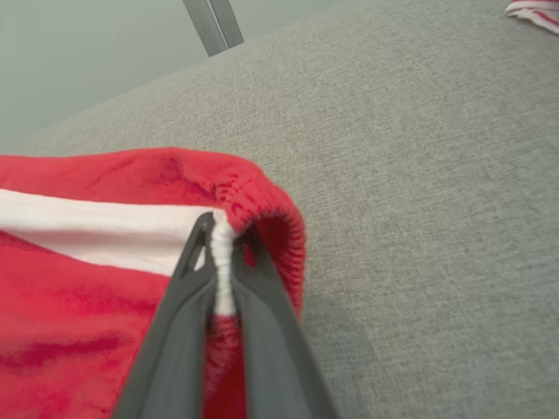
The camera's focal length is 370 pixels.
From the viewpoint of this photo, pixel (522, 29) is 22 centimeters away.
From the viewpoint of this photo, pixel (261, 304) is 7 centimeters away.
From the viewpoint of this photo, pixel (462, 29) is 24 centimeters away.
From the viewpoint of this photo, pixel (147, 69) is 67 centimeters away.
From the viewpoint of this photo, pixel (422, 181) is 17 centimeters away.
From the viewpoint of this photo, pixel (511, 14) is 23 centimeters away.
